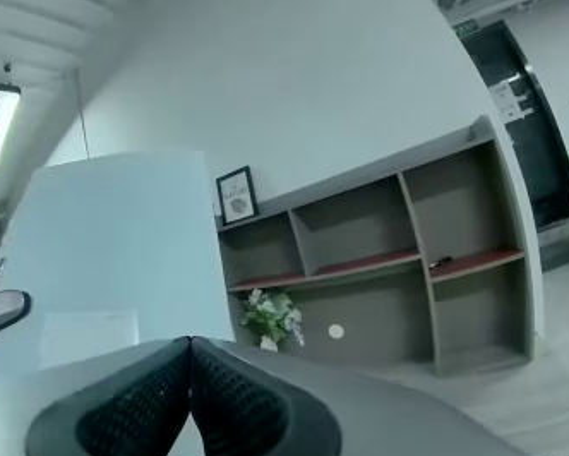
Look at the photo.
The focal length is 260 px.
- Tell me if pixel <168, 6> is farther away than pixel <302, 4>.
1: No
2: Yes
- 2: Yes
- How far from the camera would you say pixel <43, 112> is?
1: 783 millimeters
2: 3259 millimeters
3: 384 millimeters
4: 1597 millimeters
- 4: 1597 millimeters
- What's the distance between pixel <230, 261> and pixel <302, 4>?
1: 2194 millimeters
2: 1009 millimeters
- 2: 1009 millimeters
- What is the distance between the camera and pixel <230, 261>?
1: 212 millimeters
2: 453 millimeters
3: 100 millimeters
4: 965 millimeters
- 4: 965 millimeters
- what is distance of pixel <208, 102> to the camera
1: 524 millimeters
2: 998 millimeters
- 2: 998 millimeters
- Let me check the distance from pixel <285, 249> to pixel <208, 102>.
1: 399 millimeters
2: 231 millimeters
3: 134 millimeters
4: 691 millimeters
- 4: 691 millimeters
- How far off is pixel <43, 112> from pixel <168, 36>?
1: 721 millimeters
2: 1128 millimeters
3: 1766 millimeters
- 3: 1766 millimeters
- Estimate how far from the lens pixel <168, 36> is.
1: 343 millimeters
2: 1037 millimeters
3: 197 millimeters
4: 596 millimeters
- 2: 1037 millimeters
